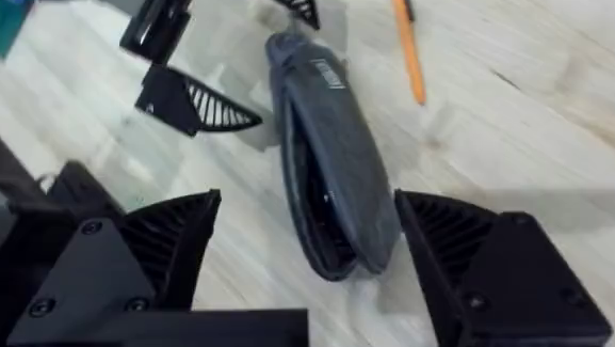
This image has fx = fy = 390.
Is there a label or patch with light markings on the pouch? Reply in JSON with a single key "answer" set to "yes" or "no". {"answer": "yes"}
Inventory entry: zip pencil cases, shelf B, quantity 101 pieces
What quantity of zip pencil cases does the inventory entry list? 101 pieces
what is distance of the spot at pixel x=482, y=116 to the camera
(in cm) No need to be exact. 36 cm
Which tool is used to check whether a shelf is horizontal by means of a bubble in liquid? A spirit level
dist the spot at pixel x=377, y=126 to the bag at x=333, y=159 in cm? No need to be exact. 10 cm
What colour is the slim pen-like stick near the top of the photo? Orange
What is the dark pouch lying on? The dark pouch is lying on a pale wood-grained surface.
